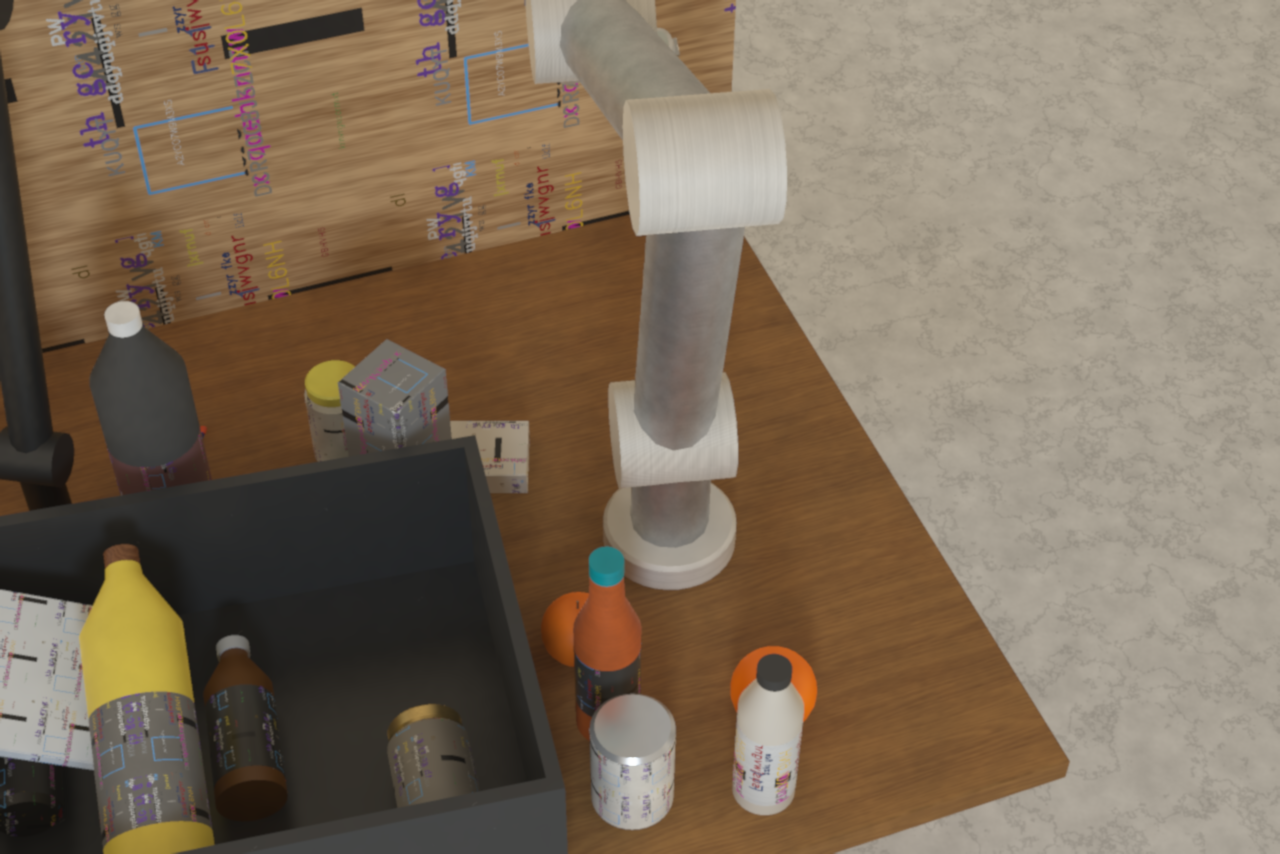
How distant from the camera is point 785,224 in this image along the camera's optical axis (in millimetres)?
3720

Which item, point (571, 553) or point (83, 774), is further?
point (571, 553)

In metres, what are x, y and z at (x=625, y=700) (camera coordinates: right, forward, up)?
(-0.013, 1.685, -0.238)

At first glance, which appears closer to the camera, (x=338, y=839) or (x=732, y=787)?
(x=338, y=839)

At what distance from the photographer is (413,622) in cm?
187.7

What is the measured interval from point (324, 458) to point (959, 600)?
0.66 meters

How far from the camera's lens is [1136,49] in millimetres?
4119

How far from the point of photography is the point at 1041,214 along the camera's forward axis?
3.74 metres

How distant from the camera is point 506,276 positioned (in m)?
2.23

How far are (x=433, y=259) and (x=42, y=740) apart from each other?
79.6 centimetres

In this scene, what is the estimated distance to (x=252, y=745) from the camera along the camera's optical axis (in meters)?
1.71

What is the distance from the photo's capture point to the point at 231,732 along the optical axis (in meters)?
1.71

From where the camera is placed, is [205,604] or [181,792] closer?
[181,792]

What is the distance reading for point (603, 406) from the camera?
2084 mm

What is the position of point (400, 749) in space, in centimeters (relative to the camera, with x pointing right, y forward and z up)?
(-21.0, 170.1, -28.3)

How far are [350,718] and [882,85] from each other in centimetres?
255.3

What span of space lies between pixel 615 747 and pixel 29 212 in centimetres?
86.0
